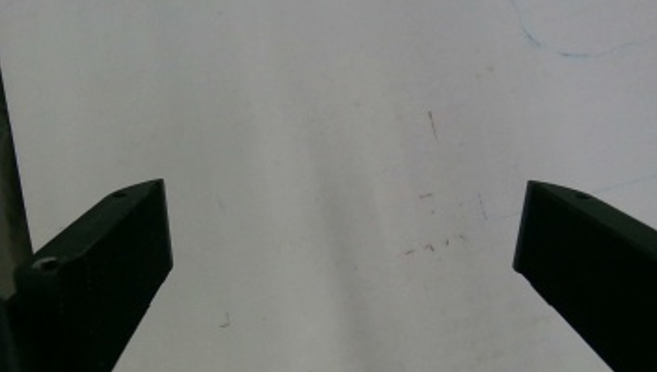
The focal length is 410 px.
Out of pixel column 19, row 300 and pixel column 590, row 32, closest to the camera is pixel column 19, row 300.
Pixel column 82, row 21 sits 23.2 centimetres from the camera.
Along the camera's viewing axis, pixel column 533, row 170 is 22.4 centimetres out.
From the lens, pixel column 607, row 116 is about 22.6 centimetres away.
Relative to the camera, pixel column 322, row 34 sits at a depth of 23.0 centimetres.
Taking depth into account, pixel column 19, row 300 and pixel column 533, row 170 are 22.9 centimetres apart.
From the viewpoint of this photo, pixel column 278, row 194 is 22.4 centimetres away.
